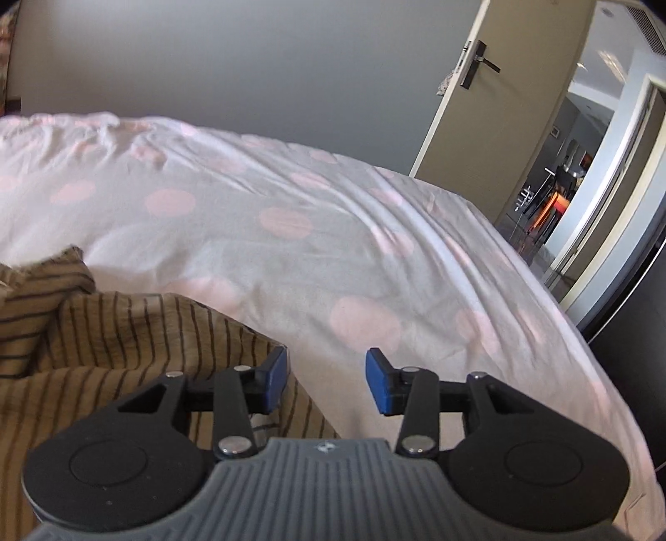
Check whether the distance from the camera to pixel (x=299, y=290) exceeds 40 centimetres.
no
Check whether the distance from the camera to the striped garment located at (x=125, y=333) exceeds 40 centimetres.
no
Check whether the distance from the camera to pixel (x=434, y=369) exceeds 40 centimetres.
no
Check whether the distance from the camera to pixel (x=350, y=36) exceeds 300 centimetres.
no
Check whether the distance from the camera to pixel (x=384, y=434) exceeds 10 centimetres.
yes
